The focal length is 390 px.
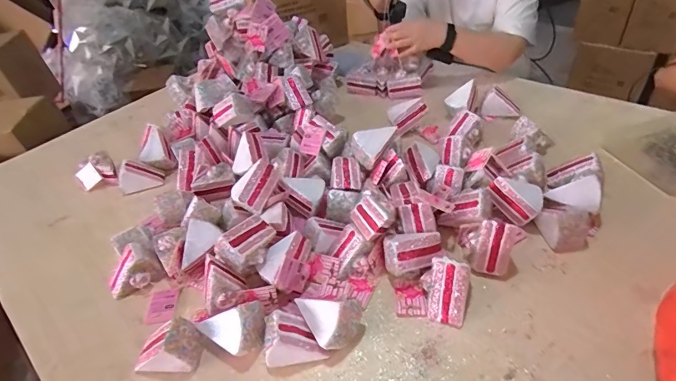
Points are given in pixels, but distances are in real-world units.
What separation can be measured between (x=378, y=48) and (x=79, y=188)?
0.88 metres

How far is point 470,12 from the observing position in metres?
1.27

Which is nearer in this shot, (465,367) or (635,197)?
(465,367)

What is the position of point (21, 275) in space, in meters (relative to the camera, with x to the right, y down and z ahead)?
(-0.676, 0.181, 0.824)

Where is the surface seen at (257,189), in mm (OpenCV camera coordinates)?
(-149, -3, 717)

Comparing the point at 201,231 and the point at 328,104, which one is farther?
the point at 328,104

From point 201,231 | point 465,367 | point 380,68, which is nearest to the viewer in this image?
point 465,367

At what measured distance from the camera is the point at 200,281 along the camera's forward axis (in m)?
0.69

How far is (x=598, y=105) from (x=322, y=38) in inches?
29.96

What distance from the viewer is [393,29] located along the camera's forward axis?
3.641ft

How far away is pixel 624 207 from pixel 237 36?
3.333ft

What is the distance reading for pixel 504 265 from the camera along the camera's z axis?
606mm

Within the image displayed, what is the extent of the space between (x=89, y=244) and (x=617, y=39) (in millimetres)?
2622

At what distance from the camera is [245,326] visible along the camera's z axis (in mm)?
541

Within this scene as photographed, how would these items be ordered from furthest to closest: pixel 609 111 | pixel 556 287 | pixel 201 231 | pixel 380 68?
pixel 380 68, pixel 609 111, pixel 201 231, pixel 556 287

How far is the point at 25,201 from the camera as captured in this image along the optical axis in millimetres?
947

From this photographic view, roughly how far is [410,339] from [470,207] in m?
0.25

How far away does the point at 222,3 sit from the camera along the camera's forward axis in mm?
1120

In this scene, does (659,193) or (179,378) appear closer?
(179,378)

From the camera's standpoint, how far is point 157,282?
683mm

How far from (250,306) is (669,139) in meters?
0.95

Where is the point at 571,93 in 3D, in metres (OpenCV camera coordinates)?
(0.621, -0.258, 1.027)

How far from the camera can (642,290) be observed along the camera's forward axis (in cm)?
58.8
